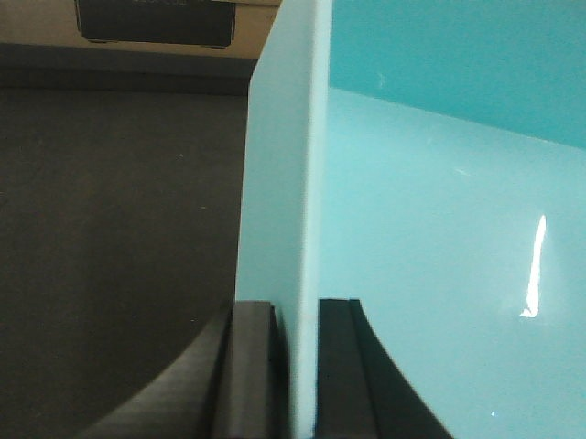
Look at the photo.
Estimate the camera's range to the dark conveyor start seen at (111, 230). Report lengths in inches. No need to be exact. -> 24
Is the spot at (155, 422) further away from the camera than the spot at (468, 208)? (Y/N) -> N.
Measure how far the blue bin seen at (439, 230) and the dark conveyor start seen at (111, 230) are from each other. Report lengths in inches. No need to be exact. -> 19
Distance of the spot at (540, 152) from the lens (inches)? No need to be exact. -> 11
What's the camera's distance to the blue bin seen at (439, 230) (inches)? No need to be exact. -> 9
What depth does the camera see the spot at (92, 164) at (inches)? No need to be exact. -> 28
